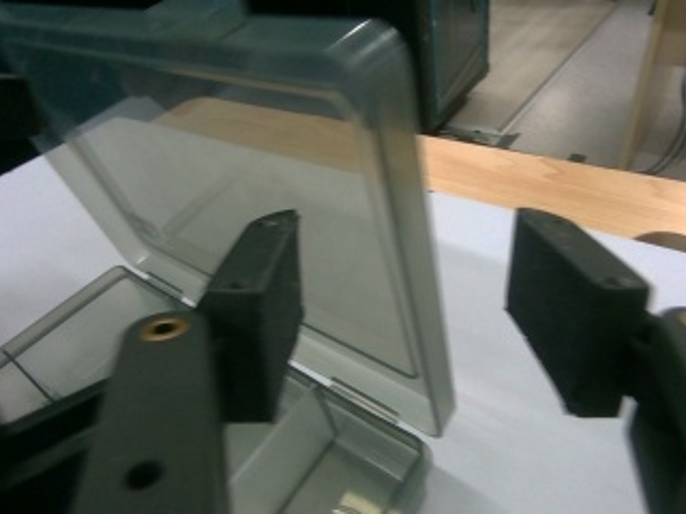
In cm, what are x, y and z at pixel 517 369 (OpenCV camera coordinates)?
(8.2, 5.3, 21.3)

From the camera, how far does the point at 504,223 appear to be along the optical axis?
0.289m

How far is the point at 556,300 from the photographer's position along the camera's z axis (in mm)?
85

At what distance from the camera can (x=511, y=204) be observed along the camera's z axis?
13.20 inches

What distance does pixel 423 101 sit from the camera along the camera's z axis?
58.25 inches

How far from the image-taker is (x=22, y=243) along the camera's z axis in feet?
1.234

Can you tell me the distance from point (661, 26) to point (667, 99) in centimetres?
55.6

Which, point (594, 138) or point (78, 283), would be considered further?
point (594, 138)

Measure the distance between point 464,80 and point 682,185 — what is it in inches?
64.47

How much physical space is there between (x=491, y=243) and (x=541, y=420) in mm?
116

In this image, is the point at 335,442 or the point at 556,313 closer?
the point at 556,313

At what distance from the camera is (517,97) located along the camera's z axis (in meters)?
1.866

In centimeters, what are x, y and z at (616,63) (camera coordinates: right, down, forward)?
(119.2, -84.7, 194.7)

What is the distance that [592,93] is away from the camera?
1787mm

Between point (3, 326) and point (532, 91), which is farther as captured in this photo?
point (532, 91)

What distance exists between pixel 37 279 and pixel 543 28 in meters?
2.707

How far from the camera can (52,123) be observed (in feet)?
0.702

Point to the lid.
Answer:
(241, 161)
